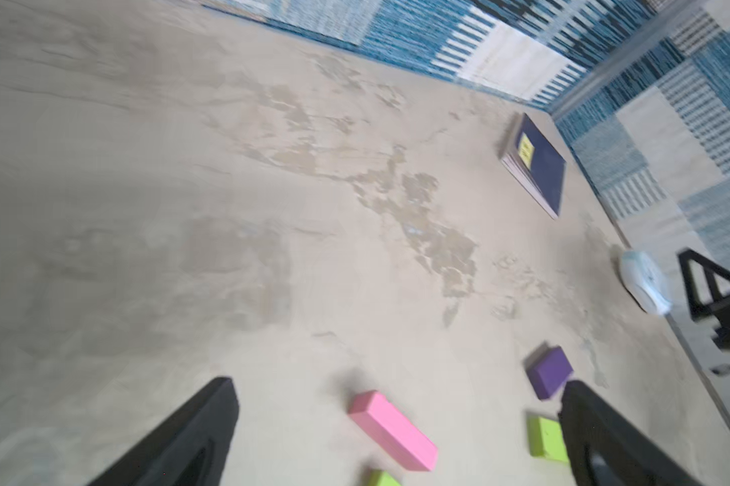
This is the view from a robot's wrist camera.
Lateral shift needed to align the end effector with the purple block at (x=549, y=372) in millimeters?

154 right

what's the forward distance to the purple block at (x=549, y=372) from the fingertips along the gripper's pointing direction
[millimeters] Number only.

180

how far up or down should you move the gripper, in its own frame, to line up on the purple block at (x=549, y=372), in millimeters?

218 down

